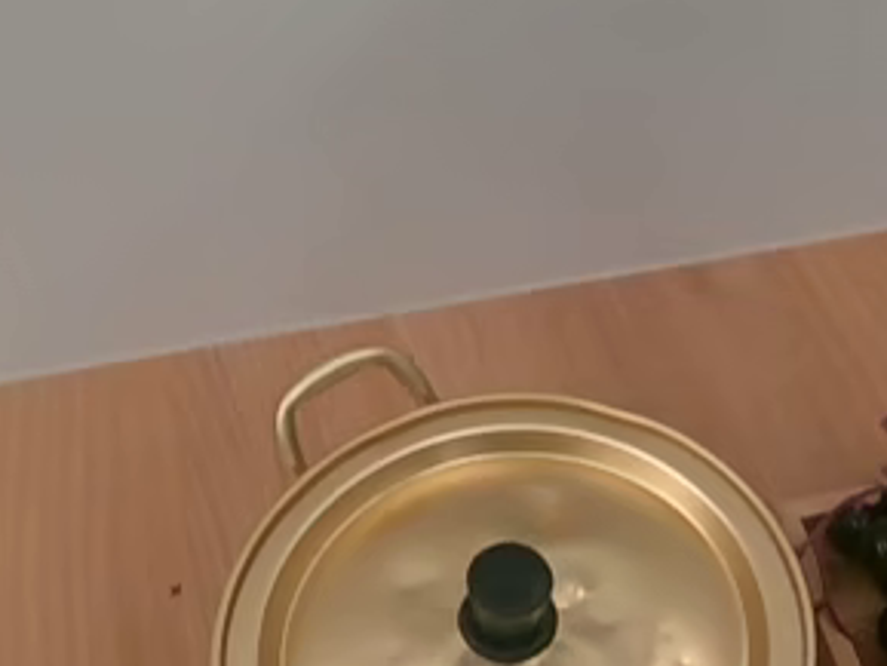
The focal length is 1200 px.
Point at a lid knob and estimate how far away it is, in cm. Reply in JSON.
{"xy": [504, 596], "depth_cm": 31.6}
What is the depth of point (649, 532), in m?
0.364
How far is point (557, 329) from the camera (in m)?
0.509
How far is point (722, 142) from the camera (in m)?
0.485
